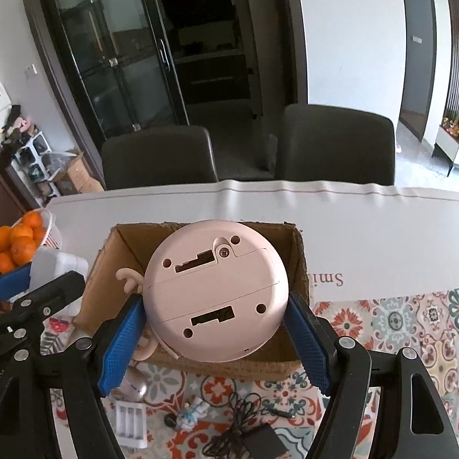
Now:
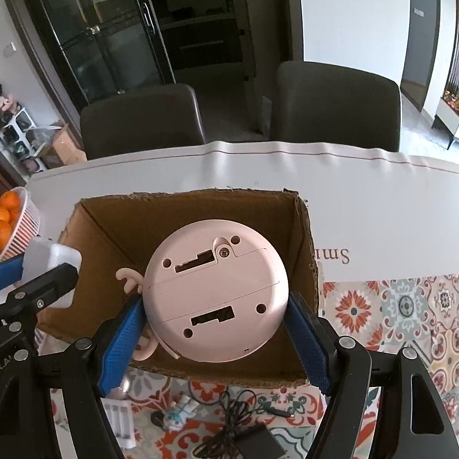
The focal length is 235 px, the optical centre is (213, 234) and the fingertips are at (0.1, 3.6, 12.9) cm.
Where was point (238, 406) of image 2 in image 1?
[245, 405]
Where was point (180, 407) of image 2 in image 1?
[192, 407]
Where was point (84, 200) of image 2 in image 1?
[120, 225]
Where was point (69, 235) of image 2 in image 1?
[105, 254]
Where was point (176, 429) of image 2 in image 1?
[188, 429]
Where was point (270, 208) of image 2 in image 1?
[273, 236]
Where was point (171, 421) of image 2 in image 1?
[184, 420]
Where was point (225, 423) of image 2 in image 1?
[232, 422]
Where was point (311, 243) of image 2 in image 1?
[304, 261]
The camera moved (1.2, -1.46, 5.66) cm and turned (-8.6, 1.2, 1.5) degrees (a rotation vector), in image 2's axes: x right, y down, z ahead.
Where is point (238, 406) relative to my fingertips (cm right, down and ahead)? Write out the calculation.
Same point in image 1: (245, 405)
Lens distortion: significant, but it mostly cancels in the depth
Corrected for the turn = (245, 405) rotated by (8.6, -1.2, -1.5) degrees = (241, 355)
Parallax in y = 355 - 406 = -51 px
Pixels from centre = 355 - 234 = 121 px
Depth = (focal length × move down - pixels from centre × move ahead) / parallax = (235 × (-1.46) - 121 × 5.66) / (-51) = (-343.1 - 684.86) / (-51) = -1027.96 / (-51) = 20.2 cm
Right of the camera ≈ 2.7 cm
Down from the camera ≈ 18.5 cm
From the fingertips = (right, down, depth) - fingertips = (2.7, 18.5, 20.2) - (0.1, 3.6, 12.9) = (2.6, 14.9, 7.3) cm
Is that point where the fingertips would close? no
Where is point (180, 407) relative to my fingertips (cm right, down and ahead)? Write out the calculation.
Same point in image 1: (192, 407)
Lens distortion: significant, but it mostly cancels in the depth
Corrected for the turn = (192, 407) rotated by (8.6, -1.2, -1.5) degrees = (193, 358)
Parallax in y = 358 - 407 = -49 px
Pixels from centre = 358 - 234 = 124 px
Depth = (focal length × move down - pixels from centre × move ahead) / parallax = (235 × (-1.46) - 124 × 5.66) / (-49) = (-343.1 - 701.84) / (-49) = -1044.94 / (-49) = 21.3 cm
Right of the camera ≈ -3.8 cm
Down from the camera ≈ 19.7 cm
From the fingertips = (right, down, depth) - fingertips = (-3.8, 19.7, 21.3) - (0.1, 3.6, 12.9) = (-3.9, 16.1, 8.4) cm
Is that point where the fingertips would close? no
